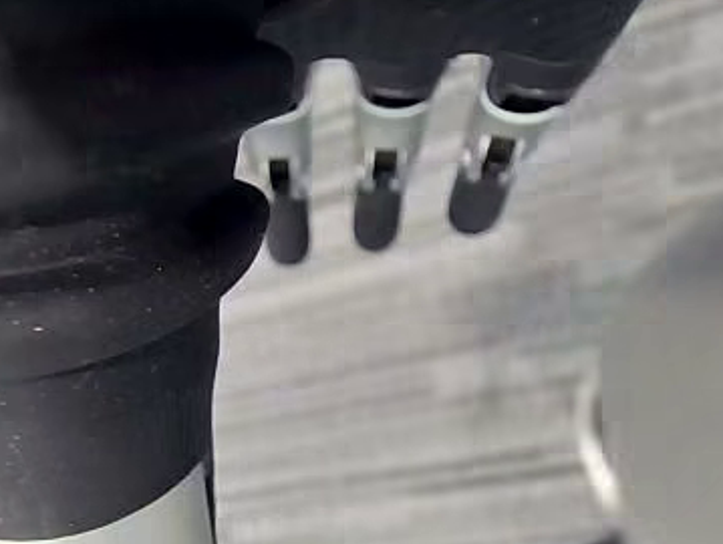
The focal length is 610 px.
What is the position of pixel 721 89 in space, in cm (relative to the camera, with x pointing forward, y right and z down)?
(52.9, 29.6, -14.9)

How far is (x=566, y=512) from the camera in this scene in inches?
20.63

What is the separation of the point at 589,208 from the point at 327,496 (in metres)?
0.360

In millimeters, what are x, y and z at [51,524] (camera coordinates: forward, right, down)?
(60, -33, 27)

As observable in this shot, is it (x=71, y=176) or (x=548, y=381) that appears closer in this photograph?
(x=71, y=176)

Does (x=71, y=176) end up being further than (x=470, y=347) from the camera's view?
No

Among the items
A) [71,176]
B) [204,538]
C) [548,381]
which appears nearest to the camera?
[71,176]

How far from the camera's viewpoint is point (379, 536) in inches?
22.16

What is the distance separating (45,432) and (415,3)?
67 mm

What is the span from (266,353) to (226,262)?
1.830 feet

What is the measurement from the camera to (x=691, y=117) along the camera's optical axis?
53.2 cm

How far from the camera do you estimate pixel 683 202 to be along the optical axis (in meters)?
0.526

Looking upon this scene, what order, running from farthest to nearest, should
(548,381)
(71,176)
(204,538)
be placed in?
(548,381) → (204,538) → (71,176)

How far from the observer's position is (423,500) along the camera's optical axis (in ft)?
1.823

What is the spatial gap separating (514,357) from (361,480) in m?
0.186

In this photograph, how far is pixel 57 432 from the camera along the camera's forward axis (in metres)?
0.057

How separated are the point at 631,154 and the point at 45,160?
563mm

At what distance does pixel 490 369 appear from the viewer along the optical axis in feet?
1.806

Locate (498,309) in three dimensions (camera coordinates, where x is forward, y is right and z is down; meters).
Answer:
(0.553, 0.122, 0.034)

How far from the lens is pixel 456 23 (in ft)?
0.278

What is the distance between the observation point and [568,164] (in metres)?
0.550

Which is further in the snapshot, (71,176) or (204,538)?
(204,538)
